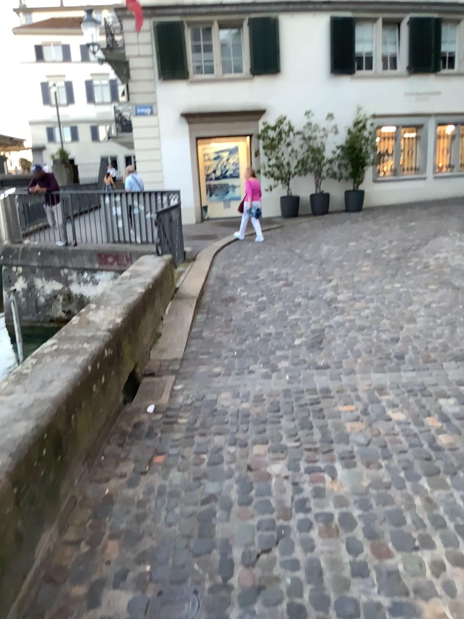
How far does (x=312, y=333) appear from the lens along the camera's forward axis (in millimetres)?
4977

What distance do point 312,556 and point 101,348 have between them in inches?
71.3

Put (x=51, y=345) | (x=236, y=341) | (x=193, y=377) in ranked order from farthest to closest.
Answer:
(x=236, y=341)
(x=193, y=377)
(x=51, y=345)

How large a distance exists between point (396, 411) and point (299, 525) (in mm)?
1276

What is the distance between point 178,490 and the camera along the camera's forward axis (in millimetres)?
2660

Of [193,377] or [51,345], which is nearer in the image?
[51,345]

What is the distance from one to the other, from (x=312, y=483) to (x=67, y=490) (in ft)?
4.01

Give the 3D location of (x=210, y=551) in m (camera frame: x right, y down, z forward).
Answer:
(-0.09, 1.06, 2.19)

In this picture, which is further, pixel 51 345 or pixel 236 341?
pixel 236 341

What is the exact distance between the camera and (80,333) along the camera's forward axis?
3488 mm

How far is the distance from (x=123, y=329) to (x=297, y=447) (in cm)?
169

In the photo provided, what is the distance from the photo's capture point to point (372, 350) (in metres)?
4.41

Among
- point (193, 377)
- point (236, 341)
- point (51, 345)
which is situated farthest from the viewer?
point (236, 341)

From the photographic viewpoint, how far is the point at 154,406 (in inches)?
146

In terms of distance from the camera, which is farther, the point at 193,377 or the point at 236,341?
the point at 236,341

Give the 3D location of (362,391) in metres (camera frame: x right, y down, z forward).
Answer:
(0.93, 0.63, 3.62)

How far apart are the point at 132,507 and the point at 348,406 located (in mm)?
1576

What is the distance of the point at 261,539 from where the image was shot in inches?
88.2

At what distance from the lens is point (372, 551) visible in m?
2.11

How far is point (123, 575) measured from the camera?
2096 mm

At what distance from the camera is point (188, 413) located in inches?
140

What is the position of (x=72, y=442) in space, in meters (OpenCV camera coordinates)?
(-0.81, 0.72, 2.62)

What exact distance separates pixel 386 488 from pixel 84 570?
1.44m
